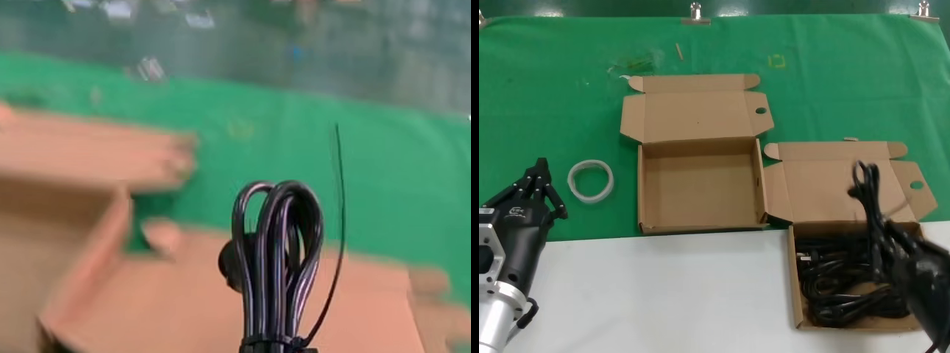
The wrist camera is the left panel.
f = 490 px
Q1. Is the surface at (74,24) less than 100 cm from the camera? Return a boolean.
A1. false

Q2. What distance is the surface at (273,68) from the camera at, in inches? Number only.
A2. 115.6

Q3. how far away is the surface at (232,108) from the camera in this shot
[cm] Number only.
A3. 77.2

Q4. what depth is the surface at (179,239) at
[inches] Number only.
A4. 19.8

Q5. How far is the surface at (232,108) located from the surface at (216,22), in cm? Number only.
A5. 294.1

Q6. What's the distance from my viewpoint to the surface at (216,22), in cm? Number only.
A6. 353.3

